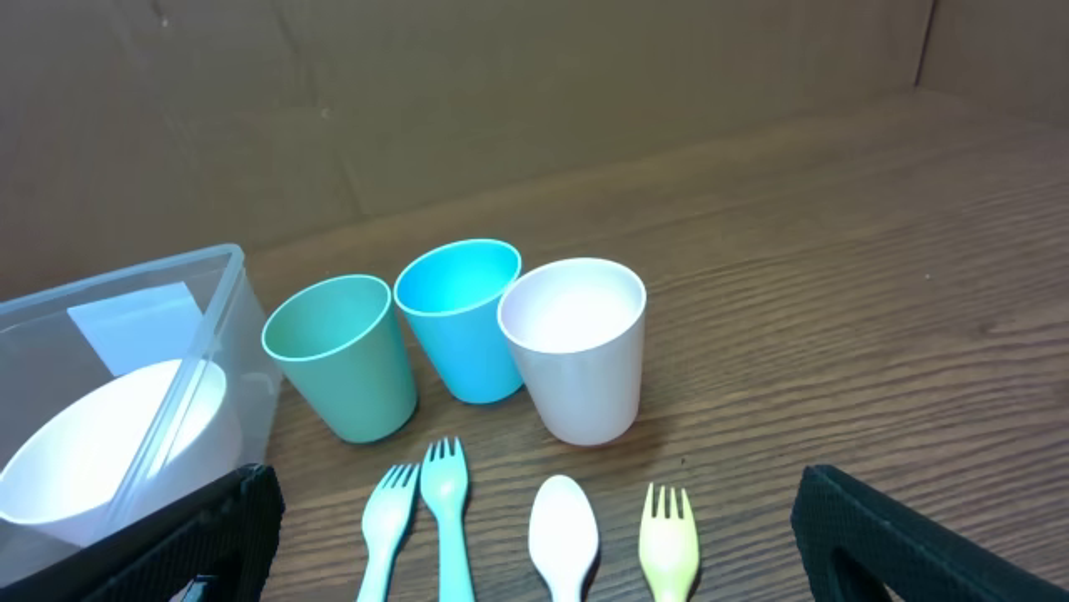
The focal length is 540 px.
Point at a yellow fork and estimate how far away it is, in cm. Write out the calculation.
Pixel: (670, 557)
Endpoints: (640, 542), (697, 542)
Apparent size = 697 - 640 = 57 px
True size ≈ 2.5 cm
Depth = focal length · true size / apparent size = 540 · 2.5 / 57 = 23.7 cm
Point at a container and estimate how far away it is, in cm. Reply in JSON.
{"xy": [142, 377], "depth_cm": 36.8}
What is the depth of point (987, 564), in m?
0.060
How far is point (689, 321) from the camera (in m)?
0.372
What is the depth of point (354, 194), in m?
0.597
